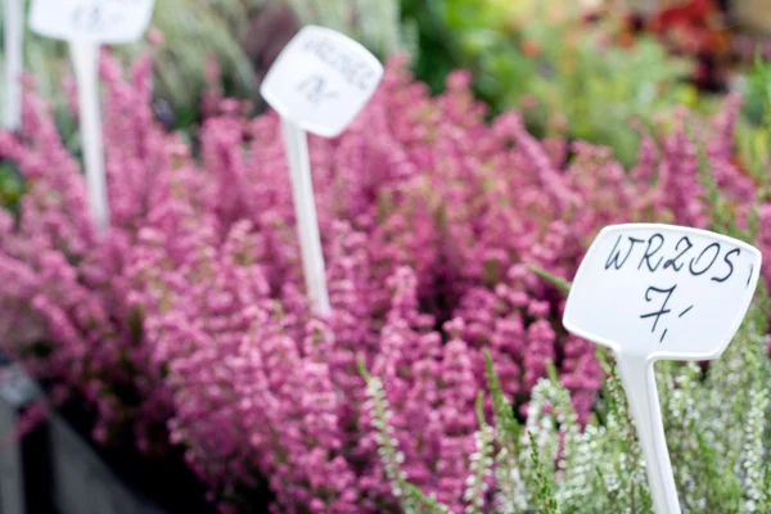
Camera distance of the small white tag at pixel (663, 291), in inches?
The small white tag at pixel (663, 291) sits about 23.3 in away.
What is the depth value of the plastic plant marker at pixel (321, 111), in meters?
It's about 0.798 m away.
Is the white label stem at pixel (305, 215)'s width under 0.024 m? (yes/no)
Yes.
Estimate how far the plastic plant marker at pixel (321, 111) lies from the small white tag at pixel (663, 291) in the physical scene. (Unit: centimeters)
Straight line: 26.7 cm.
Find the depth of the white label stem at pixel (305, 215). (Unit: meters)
About 0.800 m.
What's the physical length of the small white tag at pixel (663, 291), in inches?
My estimate is 2.9 in.
